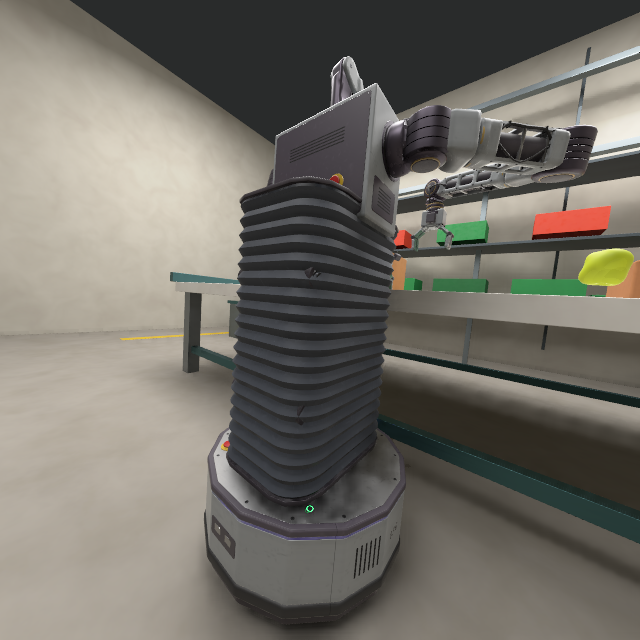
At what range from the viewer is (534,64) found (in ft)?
10.81

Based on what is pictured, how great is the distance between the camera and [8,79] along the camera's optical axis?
277.5cm

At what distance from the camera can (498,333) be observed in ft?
11.77

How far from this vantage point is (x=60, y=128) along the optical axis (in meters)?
3.12

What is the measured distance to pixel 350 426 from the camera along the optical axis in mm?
657

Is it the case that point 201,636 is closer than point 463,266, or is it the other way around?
point 201,636

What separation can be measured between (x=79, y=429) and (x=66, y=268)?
10.828ft

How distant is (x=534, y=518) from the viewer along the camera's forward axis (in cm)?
87.9

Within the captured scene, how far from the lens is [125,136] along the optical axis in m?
3.61

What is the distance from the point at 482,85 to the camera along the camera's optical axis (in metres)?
3.66

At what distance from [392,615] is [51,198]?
4944mm

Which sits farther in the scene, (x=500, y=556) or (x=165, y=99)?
(x=165, y=99)

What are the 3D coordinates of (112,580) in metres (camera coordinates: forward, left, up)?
(0.599, 0.508, -0.637)

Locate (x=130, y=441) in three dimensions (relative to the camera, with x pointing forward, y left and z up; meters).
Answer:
(1.136, 0.880, -0.564)

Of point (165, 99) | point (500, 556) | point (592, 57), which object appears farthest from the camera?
point (165, 99)

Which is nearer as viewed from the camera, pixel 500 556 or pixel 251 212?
pixel 251 212

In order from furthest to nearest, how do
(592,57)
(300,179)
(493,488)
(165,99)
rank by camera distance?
1. (165,99)
2. (592,57)
3. (493,488)
4. (300,179)

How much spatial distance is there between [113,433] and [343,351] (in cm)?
130.0

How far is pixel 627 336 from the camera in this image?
9.304 ft

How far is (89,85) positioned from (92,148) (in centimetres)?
78.6

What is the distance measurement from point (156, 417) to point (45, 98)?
438.8 centimetres

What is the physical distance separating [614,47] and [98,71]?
6.47 meters

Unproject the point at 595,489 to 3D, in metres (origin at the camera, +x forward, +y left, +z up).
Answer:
(1.055, -1.188, -0.731)
